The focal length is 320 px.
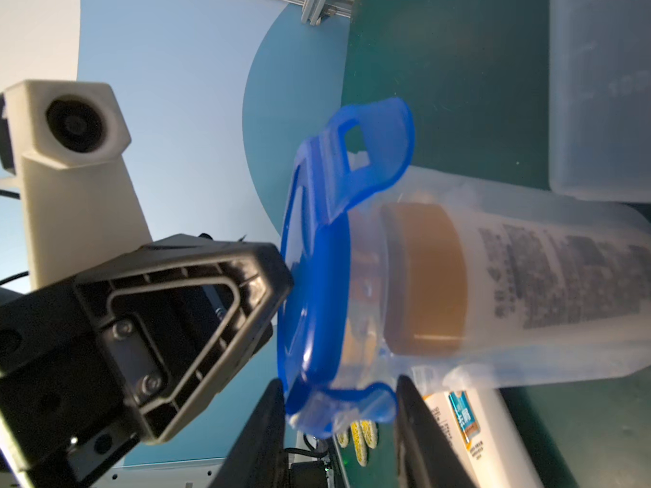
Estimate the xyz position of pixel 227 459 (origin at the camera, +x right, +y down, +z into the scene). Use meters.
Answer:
(-0.020, 0.041, 0.070)

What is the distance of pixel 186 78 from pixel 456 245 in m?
0.678

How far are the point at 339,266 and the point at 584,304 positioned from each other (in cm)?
8.5

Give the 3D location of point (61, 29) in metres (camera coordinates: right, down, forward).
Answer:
(-0.469, -0.356, 0.556)

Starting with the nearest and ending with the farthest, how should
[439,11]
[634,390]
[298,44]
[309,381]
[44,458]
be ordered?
[309,381] → [44,458] → [634,390] → [439,11] → [298,44]

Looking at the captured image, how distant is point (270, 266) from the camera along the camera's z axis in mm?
95

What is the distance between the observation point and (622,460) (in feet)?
0.468

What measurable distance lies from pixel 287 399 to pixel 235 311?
0.092 ft

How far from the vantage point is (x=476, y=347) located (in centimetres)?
9.6

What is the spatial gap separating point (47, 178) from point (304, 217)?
4.39 inches

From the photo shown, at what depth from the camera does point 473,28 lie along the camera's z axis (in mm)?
245

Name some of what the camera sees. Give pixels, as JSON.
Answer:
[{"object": "upright clear jar", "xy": [569, 365]}]

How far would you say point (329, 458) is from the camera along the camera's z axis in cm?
52.8

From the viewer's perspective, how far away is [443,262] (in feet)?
0.299

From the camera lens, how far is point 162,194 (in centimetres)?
66.0

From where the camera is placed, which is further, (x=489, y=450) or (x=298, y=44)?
(x=298, y=44)

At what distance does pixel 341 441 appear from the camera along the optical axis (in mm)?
478

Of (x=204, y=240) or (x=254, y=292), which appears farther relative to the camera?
(x=204, y=240)
